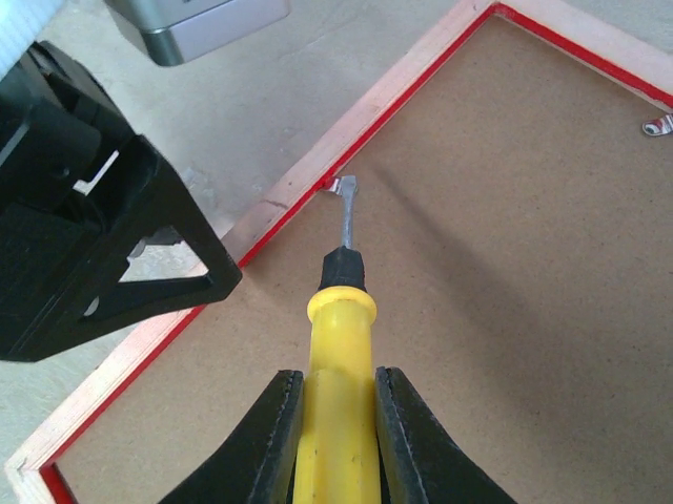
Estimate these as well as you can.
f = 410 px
Going straight from the spot at pixel (x=647, y=265) to the yellow-handled screwdriver at (x=339, y=315) covers 13.4cm.
Measured from the camera, the yellow-handled screwdriver at (x=339, y=315) is 10.5cm away.
The z-distance from the camera to the spot at pixel (x=101, y=159) is 10.7cm.
In this image, the depth of the spot at pixel (x=296, y=269) is roughly 19.1cm.
The camera depth at the spot at pixel (x=647, y=265) is 16.0cm.
